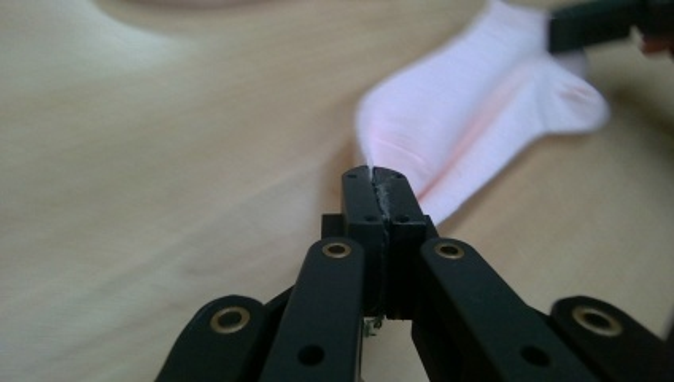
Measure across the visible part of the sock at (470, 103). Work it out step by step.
True size: about 6.9 cm
Edges: (432, 52), (511, 159)
Size in pixels = sqrt((511 - 432)^2 + (159 - 52)^2) = 133 px
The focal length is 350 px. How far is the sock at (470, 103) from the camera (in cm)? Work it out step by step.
Distance from the camera = focal length * true size / size in pixels = 350 * 6.9 / 133 = 18.2 cm
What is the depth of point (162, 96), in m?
0.13
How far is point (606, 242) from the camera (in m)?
0.17
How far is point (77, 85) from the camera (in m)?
0.12
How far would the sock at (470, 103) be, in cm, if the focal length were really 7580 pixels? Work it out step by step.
Distance from the camera = focal length * true size / size in pixels = 7580 * 6.9 / 133 = 393.2 cm
